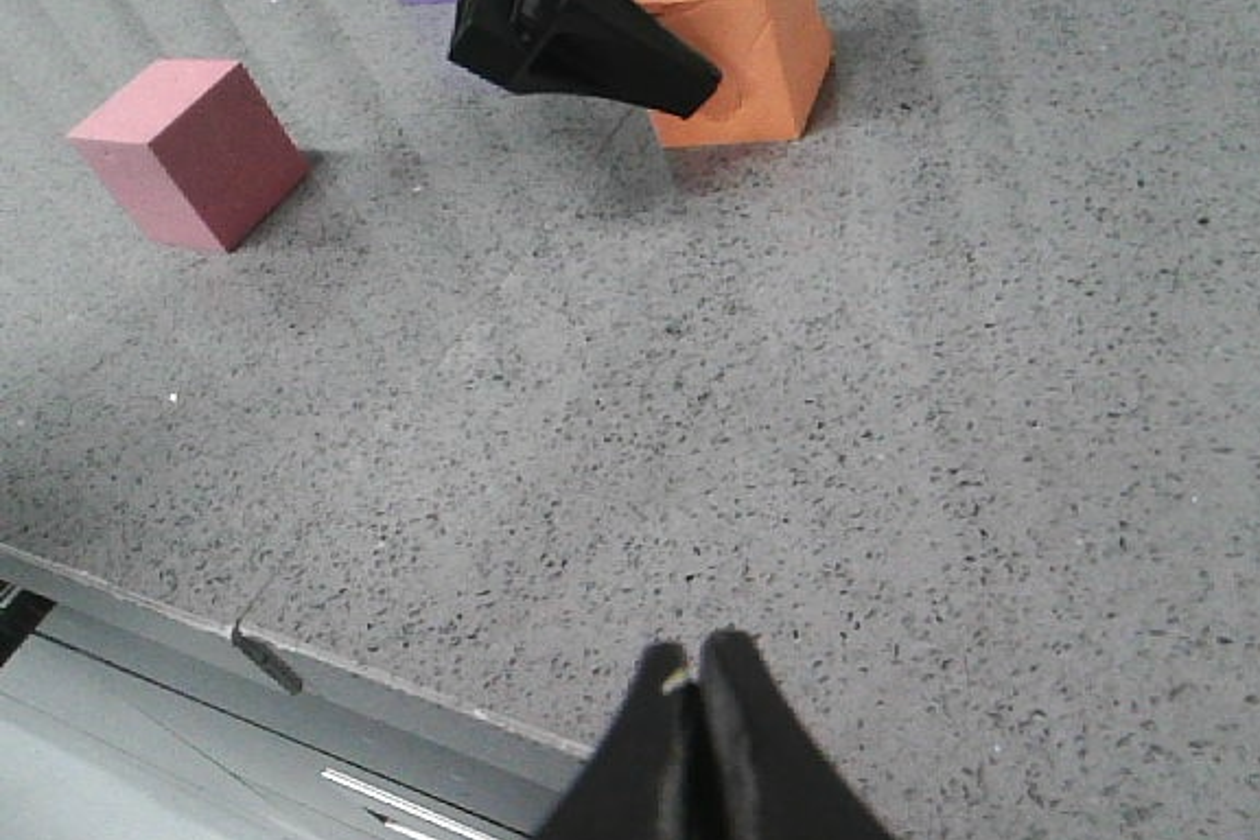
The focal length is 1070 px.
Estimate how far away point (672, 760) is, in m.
0.087
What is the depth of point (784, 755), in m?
0.087
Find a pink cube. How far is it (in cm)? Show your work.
Pixel: (187, 143)
Opposite edges: (127, 209), (264, 97)
Size in the image = √((264 − 127)² + (209 − 97)²) = 177 px
True size ≈ 7.9 cm
Distance from the camera = focal length × true size ÷ size in the image = 1070 × 7.9 ÷ 177 = 47.8 cm
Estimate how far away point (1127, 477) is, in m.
0.280
